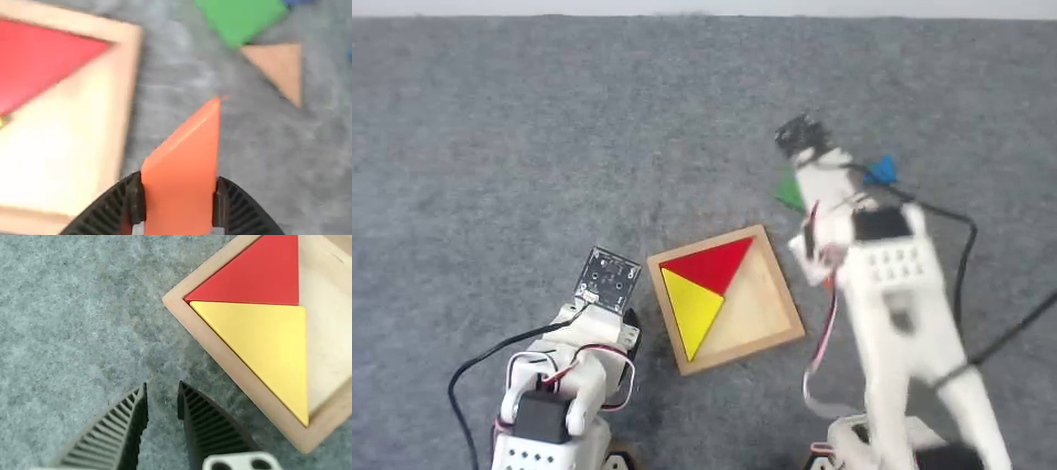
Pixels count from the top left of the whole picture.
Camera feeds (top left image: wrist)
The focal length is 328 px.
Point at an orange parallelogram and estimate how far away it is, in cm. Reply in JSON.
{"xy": [179, 170], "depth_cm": 12.1}
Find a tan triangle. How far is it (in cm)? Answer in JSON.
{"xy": [277, 67], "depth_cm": 18.4}
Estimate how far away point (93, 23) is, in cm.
16.9
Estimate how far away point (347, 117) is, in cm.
19.9
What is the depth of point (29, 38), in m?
0.167
